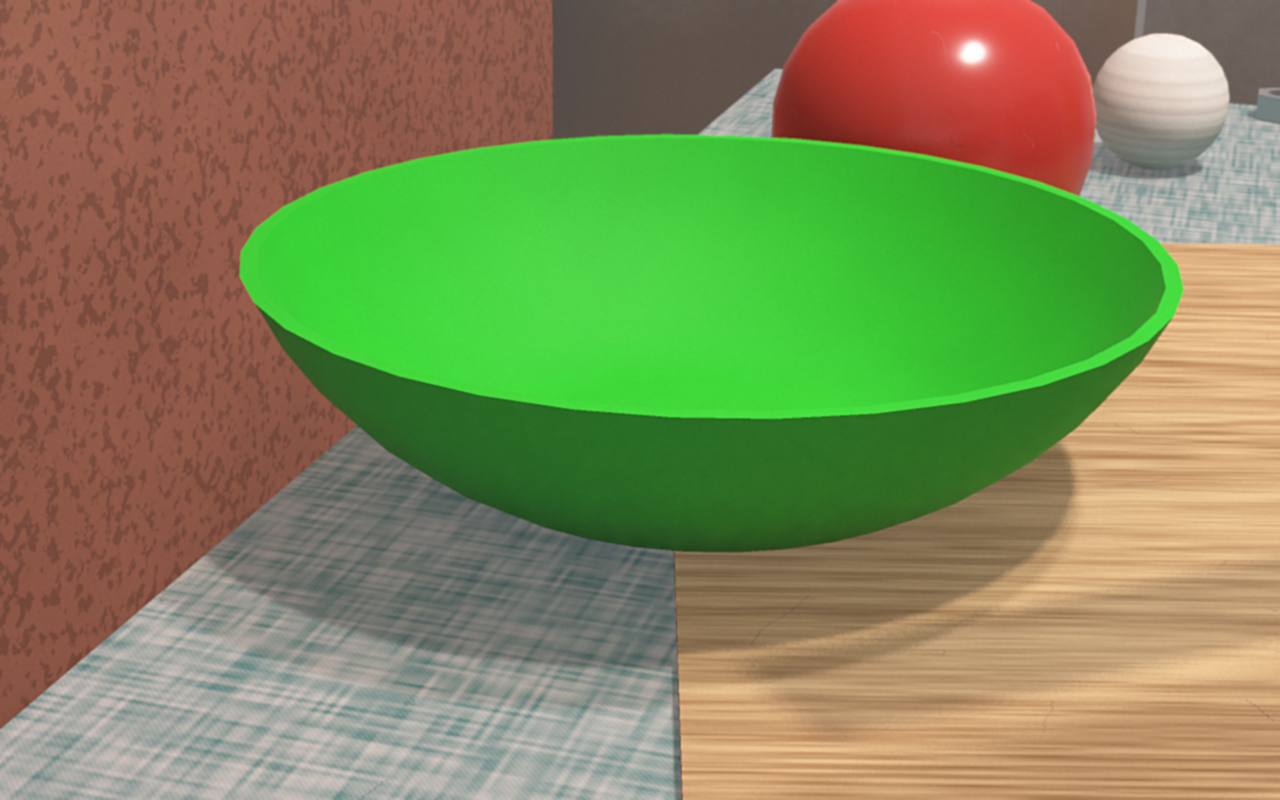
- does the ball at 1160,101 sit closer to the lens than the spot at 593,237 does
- no
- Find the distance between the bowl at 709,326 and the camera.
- about 42.2 cm
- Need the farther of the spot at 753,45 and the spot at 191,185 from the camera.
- the spot at 753,45
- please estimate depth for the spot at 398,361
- about 38.3 cm
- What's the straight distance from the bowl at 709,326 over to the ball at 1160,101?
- about 21.4 cm
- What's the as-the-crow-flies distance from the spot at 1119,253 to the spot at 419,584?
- about 14.6 cm
